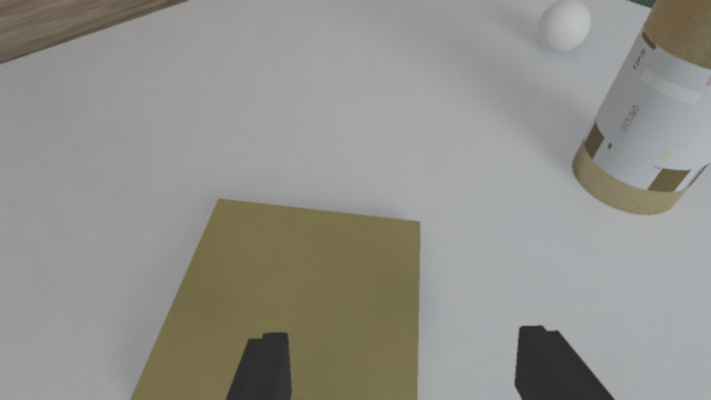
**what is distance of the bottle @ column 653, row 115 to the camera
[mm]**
roughly 174 mm

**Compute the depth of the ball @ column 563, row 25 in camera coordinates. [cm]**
roughly 28.0 cm

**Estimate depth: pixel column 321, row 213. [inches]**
roughly 7.3 in

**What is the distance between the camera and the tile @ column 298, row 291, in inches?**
roughly 6.3 in

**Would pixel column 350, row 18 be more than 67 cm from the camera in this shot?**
no

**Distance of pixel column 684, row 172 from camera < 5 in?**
no

